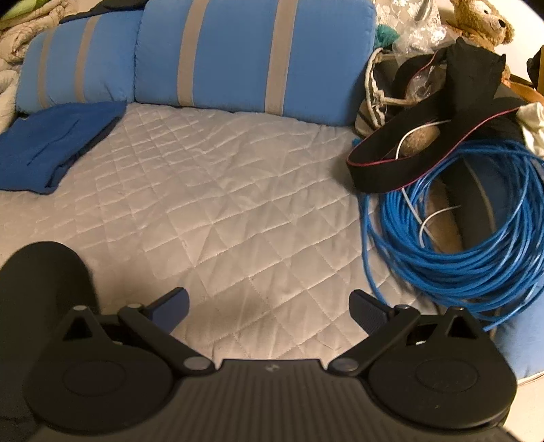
Report the point-to-point distance between the spot at <196, 124> and the spot at <421, 139>. Measure in cm. Return JSON.
Answer:
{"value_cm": 45.5}
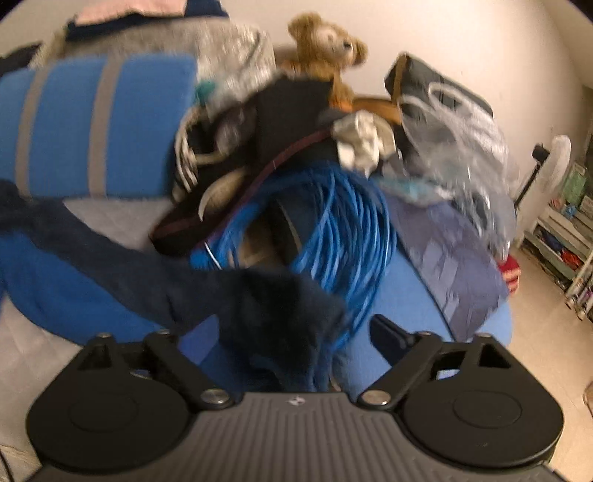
Report the point-to-point distance between the spot at <364, 287> and the spot at <150, 139>. Measure in cm. Return JSON.
Answer:
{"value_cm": 50.5}
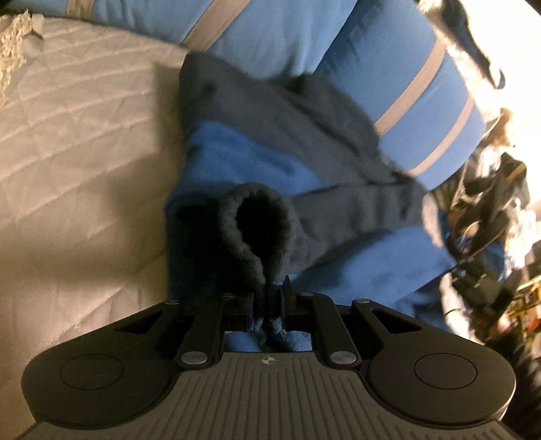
Report the point-to-point distance between the spot at <462, 258> and the spot at <373, 79>. Measure in cm. Return JSON.
Answer:
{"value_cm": 56.6}
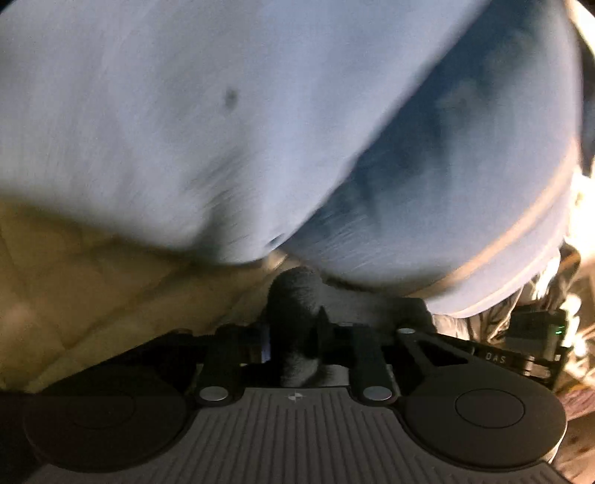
Report the point-to-point distance between the spot at <360, 361> and the spot at <176, 348>. Measure in cm. Return JSON.
Answer:
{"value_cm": 5.8}
